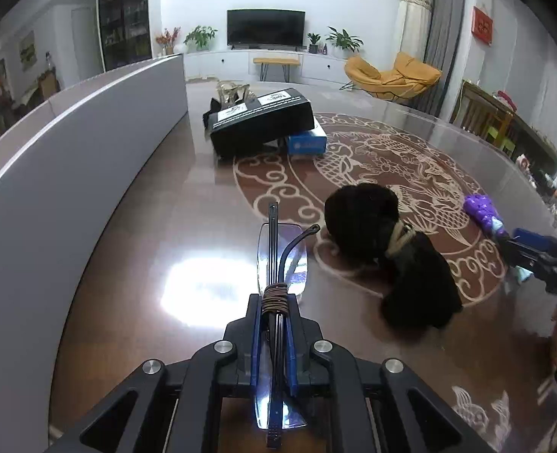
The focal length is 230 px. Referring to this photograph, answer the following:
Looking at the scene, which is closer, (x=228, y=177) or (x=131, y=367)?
(x=131, y=367)

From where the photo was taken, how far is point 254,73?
2.23 m

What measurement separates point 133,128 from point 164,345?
18.5cm

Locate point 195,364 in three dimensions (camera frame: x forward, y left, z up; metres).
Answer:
(0.063, 0.027, -0.045)

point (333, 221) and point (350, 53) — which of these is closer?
point (333, 221)

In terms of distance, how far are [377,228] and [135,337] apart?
0.479 feet

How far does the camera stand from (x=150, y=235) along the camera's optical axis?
0.15 meters

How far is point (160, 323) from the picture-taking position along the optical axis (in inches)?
4.24

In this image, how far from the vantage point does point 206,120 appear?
26.0 cm

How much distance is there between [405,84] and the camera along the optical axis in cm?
140.6

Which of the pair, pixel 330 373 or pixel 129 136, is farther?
pixel 129 136

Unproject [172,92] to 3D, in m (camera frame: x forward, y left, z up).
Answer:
(0.241, 0.132, 0.173)

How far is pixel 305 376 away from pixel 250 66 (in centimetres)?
282.0

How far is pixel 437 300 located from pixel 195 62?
299.3 centimetres

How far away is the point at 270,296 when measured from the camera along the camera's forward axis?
0.364 ft

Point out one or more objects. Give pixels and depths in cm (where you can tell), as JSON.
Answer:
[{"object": "black box", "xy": [262, 121], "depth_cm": 19.8}, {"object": "grey partition", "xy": [66, 161]}, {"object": "table", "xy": [131, 282], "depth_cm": 12.1}, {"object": "blue box", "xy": [307, 142], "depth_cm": 21.9}]

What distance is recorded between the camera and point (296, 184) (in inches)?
7.57

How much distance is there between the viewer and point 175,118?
0.27 metres
